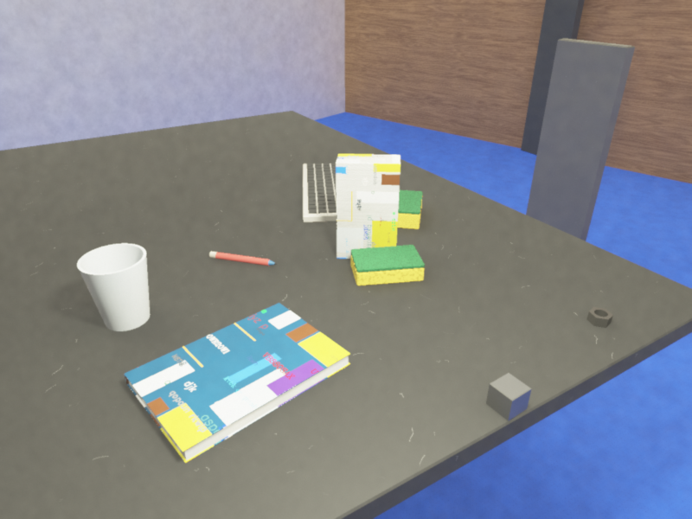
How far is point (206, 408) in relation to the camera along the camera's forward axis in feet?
1.72

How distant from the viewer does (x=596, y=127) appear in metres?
1.82

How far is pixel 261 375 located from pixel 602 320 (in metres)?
0.44

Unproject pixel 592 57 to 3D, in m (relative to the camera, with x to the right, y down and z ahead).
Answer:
(0.849, -0.697, 1.764)

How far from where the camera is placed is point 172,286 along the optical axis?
76.1cm

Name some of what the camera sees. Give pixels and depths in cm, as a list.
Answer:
- cup [119, 287]: 62.8 cm
- sponge [387, 265]: 75.8 cm
- book [233, 377]: 56.6 cm
- pen [241, 259]: 81.9 cm

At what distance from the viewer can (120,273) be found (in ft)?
2.03

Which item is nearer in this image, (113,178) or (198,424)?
(198,424)

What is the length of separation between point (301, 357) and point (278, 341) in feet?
0.14

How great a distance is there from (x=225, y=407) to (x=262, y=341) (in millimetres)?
112

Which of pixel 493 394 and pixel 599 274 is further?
pixel 599 274

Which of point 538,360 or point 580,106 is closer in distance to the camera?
point 538,360

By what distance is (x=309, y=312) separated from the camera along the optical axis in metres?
0.70

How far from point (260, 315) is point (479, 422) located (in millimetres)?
302

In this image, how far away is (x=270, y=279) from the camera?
77.8 centimetres

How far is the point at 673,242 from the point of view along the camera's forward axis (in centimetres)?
224.1

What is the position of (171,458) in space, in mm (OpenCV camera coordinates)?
(-167, 191, 491)

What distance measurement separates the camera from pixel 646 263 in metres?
2.08
